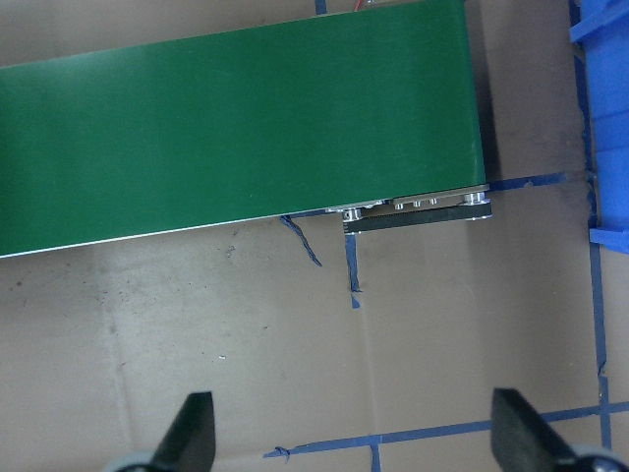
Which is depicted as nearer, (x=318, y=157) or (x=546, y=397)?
(x=318, y=157)

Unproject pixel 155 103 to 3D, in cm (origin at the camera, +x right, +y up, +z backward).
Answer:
(-13.3, 10.4, -36.7)

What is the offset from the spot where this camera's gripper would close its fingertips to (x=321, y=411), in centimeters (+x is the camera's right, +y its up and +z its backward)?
(-0.9, -12.1, -30.2)

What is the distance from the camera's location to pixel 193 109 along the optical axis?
367mm

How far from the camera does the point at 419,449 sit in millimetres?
465

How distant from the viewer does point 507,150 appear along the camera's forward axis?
1.439 ft

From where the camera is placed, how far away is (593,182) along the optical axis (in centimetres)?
44.1

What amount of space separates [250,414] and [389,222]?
0.244 m

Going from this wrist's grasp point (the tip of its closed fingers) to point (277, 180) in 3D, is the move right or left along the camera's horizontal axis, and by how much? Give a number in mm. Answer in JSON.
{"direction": "left", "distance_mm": 46}

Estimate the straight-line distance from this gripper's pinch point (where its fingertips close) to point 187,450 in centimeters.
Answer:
6.3

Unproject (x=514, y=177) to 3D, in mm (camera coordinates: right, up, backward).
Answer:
(188, 54, -441)

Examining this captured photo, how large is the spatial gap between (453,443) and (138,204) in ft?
1.260

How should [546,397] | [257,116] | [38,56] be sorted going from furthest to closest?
[546,397]
[38,56]
[257,116]

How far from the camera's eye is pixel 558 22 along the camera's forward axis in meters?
0.427

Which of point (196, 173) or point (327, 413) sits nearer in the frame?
point (196, 173)

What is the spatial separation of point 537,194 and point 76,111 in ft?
1.379

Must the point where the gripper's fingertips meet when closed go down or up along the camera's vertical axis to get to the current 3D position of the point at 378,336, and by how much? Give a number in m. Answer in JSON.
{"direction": "down", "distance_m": 0.044}

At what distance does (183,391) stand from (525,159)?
409mm

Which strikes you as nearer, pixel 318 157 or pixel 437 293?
pixel 318 157

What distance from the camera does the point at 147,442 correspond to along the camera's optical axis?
1.522ft

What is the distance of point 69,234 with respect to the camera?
0.372 meters

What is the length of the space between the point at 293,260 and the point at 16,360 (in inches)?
11.73

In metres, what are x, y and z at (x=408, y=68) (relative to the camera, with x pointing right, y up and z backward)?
(0.071, 0.132, -0.365)

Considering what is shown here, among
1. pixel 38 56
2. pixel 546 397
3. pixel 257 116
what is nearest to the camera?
pixel 257 116

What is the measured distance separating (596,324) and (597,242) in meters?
0.086

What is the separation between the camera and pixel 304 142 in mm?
370

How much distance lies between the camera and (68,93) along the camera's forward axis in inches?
14.39
